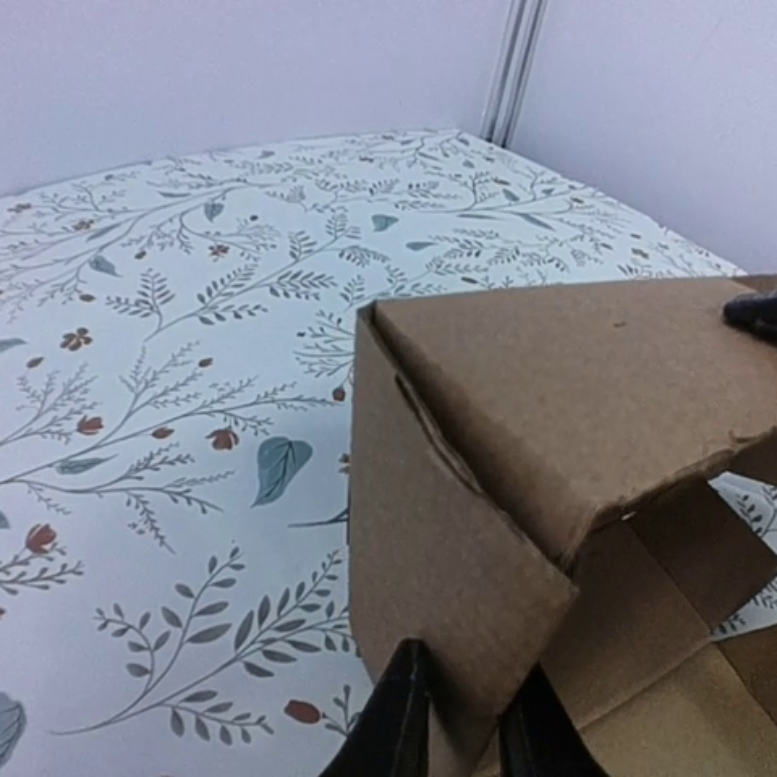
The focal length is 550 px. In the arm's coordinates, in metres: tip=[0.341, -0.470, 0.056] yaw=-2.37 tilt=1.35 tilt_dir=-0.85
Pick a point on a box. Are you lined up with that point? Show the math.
Box: pixel (544, 429)
Going straight down, the gripper lands at: (465, 666)
Offset right in the picture ~ -0.003 m
Offset up in the picture ~ 0.004 m
Picture right, in the arm's axes = (cos(yaw), sin(yaw)) = (cos(-2.37), sin(-2.37)) = (-0.717, -0.697)
Picture up, in the arm's axes = (-sin(yaw), cos(yaw)) = (0.697, -0.717)
Move = offset right * picture right + offset up * picture up = -0.003 * (-0.717, -0.697) + 0.004 * (0.697, -0.717) = (0.005, -0.001) m
Goal = tip + move = (0.341, -0.470) + (0.005, -0.001) = (0.346, -0.471) m
Length of the move = sqrt(0.005**2 + (-0.001)**2) = 0.005 m
Lined up (within 0.02 m)? 0.005 < 0.02, so yes
